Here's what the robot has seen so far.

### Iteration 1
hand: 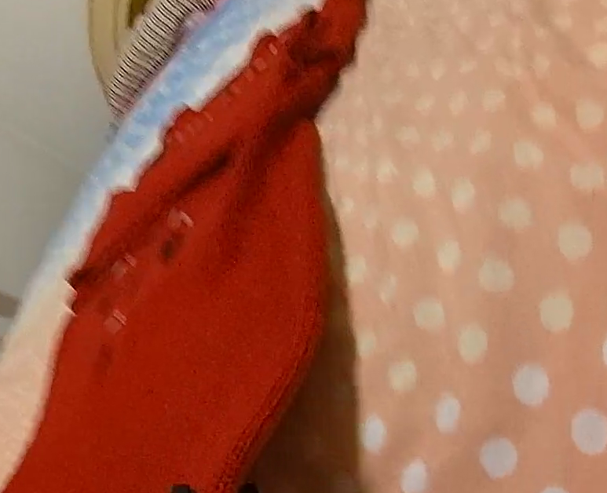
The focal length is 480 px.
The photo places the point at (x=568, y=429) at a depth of 8.9 centimetres.
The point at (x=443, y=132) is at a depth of 16.4 centimetres.
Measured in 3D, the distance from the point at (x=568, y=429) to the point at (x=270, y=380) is 9.8 centimetres.

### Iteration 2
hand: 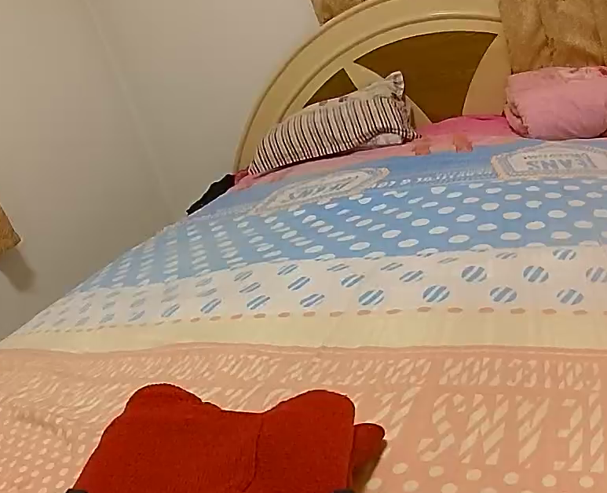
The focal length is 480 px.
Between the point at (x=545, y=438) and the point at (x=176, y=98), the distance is 230.3 centimetres.
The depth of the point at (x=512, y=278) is 49.9 centimetres.
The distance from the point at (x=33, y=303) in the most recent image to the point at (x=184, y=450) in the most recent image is 174.7 centimetres.
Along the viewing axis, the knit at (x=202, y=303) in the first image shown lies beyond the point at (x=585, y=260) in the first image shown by 13.1 centimetres.
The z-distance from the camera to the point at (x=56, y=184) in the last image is 190.3 centimetres.
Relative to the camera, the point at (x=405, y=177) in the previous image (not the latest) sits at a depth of 16.8 centimetres.
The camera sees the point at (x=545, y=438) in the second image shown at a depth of 27.2 centimetres.
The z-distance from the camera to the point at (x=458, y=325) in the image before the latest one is 12.4 centimetres.
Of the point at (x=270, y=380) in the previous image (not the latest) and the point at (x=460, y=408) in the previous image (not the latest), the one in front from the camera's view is the point at (x=460, y=408) in the previous image (not the latest).
